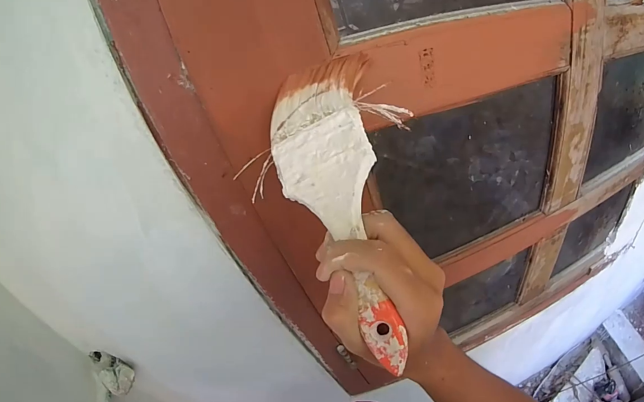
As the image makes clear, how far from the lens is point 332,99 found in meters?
0.216

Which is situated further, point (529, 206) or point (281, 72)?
point (529, 206)

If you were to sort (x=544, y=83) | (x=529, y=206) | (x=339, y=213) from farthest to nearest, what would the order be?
(x=529, y=206)
(x=544, y=83)
(x=339, y=213)

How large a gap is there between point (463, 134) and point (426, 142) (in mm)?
40

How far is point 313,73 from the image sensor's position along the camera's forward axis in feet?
0.734

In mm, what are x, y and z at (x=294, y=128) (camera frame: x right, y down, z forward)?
(-18, -48, 224)

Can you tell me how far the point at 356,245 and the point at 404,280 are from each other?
33 mm

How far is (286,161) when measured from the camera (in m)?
0.223

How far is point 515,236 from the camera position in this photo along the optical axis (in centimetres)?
41.4

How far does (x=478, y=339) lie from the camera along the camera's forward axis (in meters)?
0.624

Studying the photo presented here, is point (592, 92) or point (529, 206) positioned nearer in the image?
point (592, 92)

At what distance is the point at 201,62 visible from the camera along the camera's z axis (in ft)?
0.678

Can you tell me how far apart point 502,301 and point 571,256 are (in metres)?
0.174

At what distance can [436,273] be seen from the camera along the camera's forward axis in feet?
0.688

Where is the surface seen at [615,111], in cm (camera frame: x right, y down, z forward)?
(39.8, -11.5, 32.8)

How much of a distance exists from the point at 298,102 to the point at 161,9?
11.5cm

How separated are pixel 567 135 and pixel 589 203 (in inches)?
7.24

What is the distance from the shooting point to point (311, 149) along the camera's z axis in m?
0.217

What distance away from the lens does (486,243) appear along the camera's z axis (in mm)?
402

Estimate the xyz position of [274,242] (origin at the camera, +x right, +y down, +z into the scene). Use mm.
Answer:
(-46, 40, 325)

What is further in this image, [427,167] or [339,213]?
[427,167]

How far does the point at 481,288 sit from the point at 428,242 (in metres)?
0.193

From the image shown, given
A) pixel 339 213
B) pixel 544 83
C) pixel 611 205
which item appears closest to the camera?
pixel 339 213
